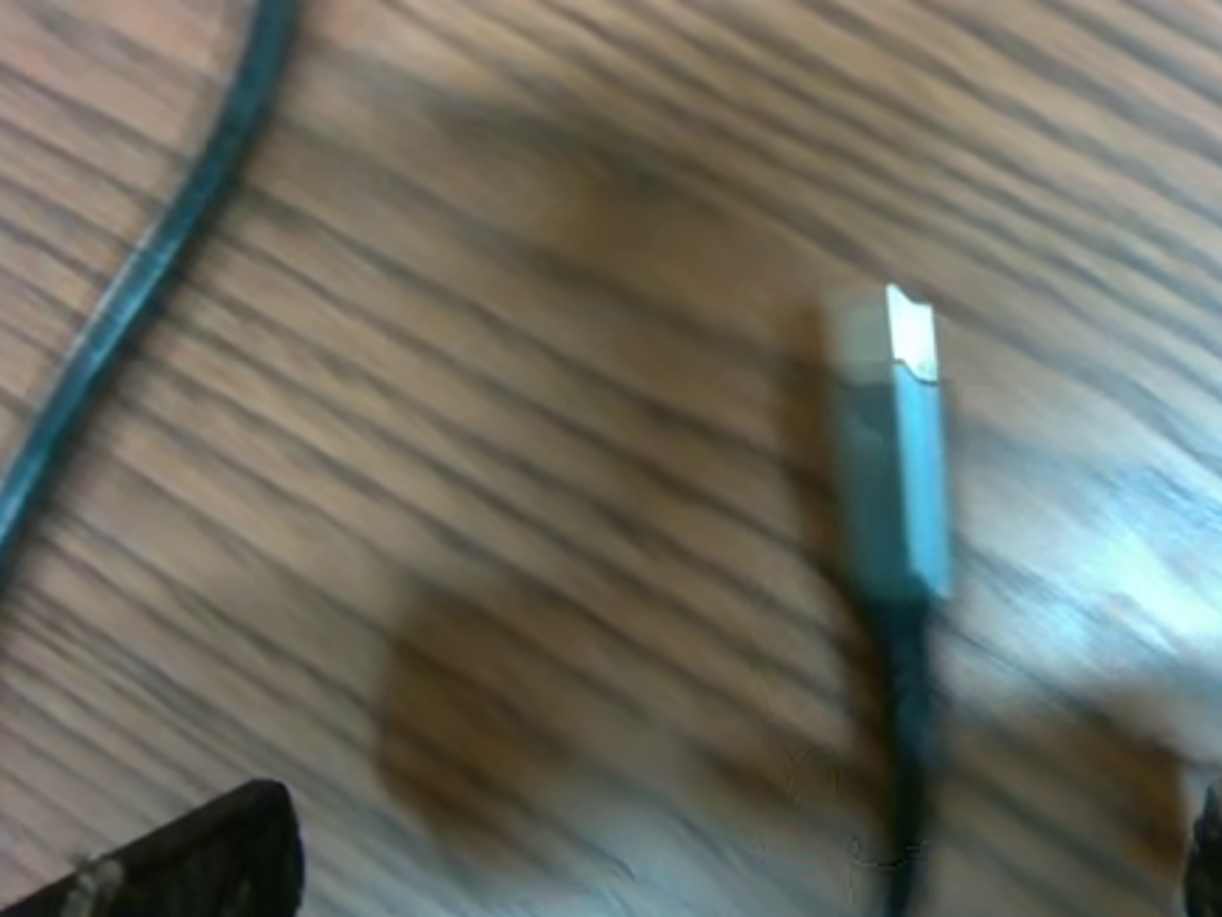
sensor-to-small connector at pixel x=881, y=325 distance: 10.3 centimetres
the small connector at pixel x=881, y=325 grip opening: 1.2 centimetres
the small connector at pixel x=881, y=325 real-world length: 3.5 centimetres
